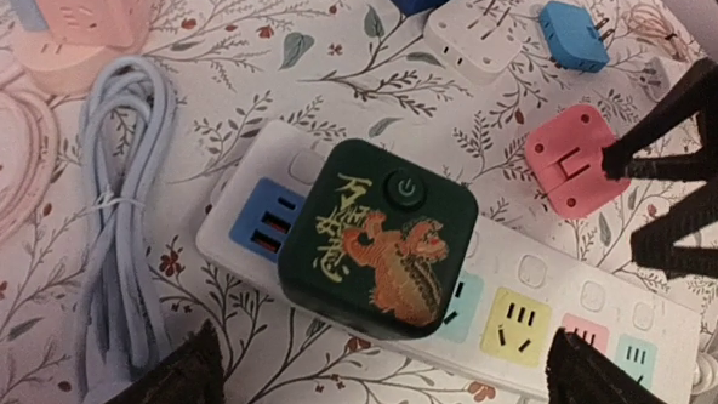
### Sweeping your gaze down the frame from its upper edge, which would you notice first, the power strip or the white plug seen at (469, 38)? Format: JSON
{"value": "the white plug"}

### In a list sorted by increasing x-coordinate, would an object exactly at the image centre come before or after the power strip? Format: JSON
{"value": "before"}

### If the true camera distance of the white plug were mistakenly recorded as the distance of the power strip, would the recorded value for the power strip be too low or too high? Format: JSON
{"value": "too high"}

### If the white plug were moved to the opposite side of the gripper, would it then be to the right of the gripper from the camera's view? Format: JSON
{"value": "no"}

